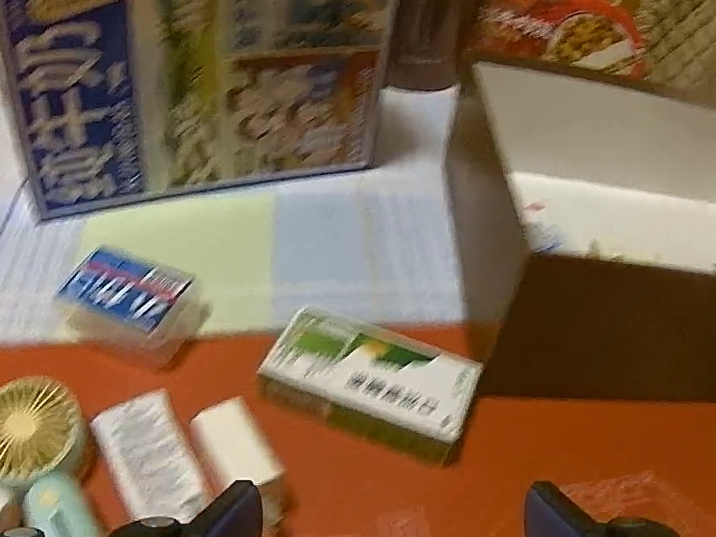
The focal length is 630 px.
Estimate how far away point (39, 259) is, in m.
0.40
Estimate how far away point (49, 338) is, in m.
0.36
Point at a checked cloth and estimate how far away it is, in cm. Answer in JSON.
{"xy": [328, 244], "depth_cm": 45.2}
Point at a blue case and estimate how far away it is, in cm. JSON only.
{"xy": [128, 291], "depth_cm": 35.5}
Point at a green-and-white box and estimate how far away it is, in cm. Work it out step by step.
Position in the image: (369, 383)
Endpoints: (273, 346), (466, 416)
Size in pixels = sqrt((466 - 273)^2 + (416 - 346)^2) = 205 px
True size ≈ 11.5 cm
Distance from the camera = focal length * true size / size in pixels = 630 * 11.5 / 205 = 35.3 cm
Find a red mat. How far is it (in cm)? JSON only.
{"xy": [665, 444], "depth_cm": 37.9}
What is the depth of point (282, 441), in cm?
34.5
